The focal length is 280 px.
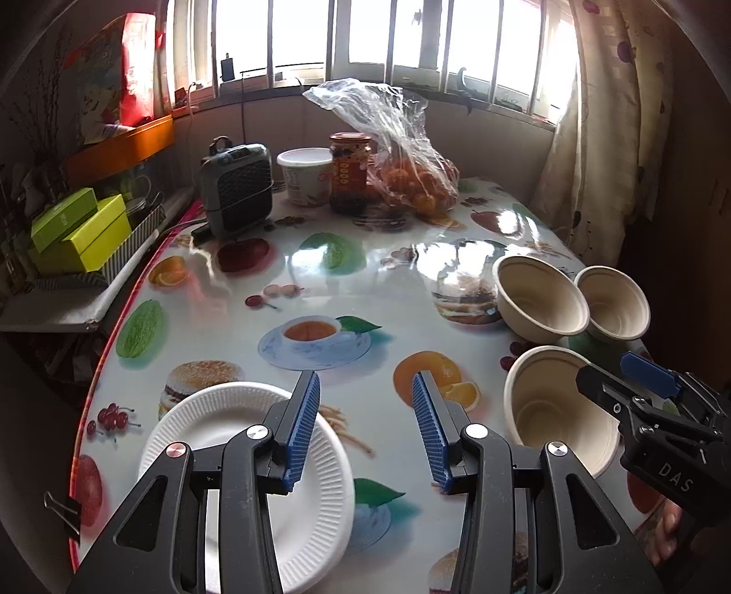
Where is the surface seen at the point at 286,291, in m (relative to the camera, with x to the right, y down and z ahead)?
(-0.090, -0.018, 0.318)

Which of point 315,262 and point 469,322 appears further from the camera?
point 315,262

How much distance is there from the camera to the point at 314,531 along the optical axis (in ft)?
0.43

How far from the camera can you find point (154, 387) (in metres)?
0.22

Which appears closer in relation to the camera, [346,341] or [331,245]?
[346,341]

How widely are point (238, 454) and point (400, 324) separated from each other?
0.24m

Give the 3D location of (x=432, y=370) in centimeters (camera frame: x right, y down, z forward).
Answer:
(6.4, 5.9, 25.2)

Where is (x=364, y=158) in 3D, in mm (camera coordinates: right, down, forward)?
(1, -231, 396)

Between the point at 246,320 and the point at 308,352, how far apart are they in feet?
0.27

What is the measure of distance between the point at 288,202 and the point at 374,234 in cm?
19.7

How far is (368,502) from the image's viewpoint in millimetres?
169

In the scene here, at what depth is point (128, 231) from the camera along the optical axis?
1.282 feet

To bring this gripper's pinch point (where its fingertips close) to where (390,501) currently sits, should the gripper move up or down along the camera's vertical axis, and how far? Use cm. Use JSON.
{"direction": "down", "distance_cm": 10.7}

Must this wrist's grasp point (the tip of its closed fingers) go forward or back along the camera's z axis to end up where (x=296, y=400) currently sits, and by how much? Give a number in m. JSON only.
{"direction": "back", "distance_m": 0.032}

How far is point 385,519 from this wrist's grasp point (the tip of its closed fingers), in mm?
122

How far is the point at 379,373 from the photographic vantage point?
249mm

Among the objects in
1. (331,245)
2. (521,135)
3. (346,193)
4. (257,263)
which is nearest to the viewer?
(257,263)

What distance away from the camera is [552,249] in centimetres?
41.3

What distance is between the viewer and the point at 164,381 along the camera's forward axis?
0.731 feet

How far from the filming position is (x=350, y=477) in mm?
155

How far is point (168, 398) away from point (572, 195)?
917mm

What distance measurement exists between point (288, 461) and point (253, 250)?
0.36m

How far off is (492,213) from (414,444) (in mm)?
477

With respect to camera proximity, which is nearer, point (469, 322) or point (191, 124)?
point (469, 322)

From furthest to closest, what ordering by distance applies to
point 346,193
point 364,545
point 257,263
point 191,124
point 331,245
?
point 191,124 > point 346,193 > point 331,245 > point 257,263 > point 364,545

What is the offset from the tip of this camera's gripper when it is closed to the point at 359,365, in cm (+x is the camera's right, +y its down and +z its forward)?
(-0.4, 1.9, 12.3)

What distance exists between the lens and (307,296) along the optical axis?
314mm
